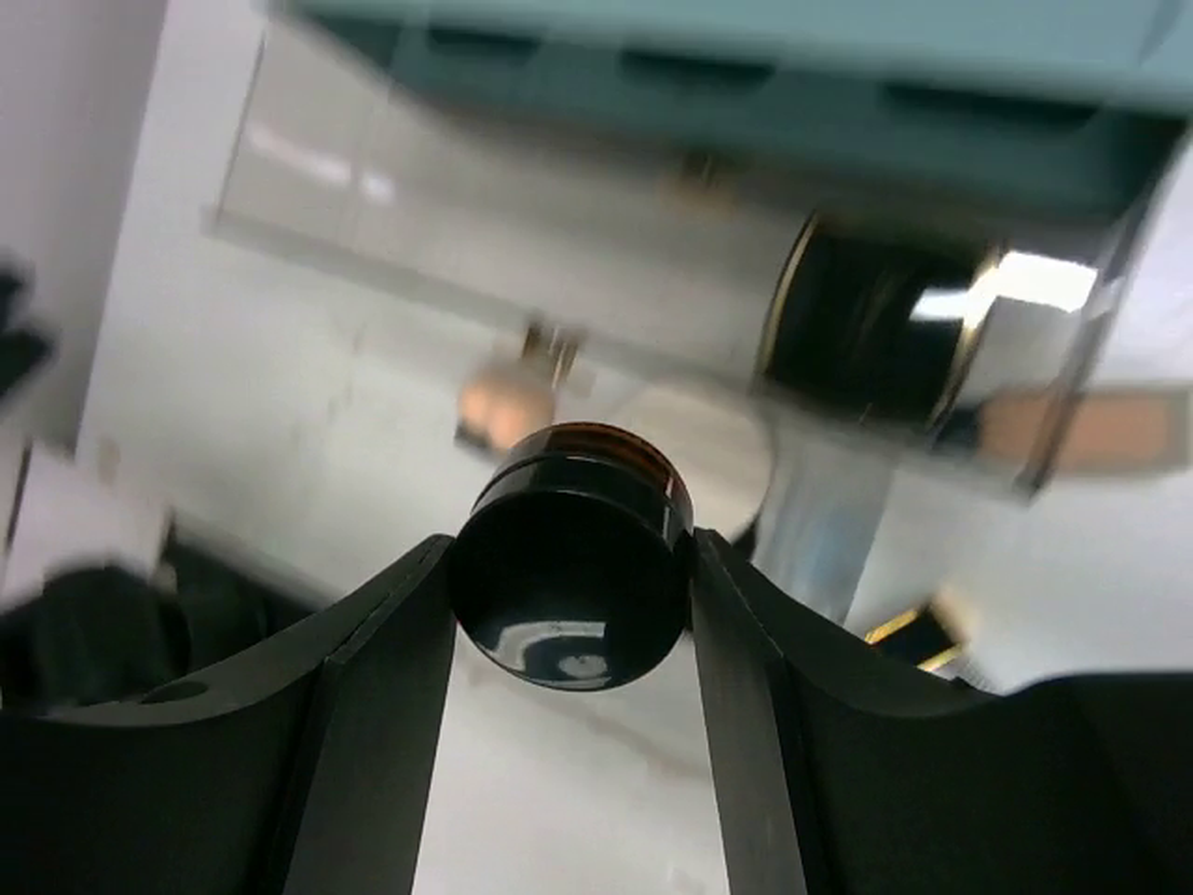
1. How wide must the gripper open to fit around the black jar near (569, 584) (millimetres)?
~44 mm.
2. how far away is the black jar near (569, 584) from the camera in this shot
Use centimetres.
~13.3 cm.
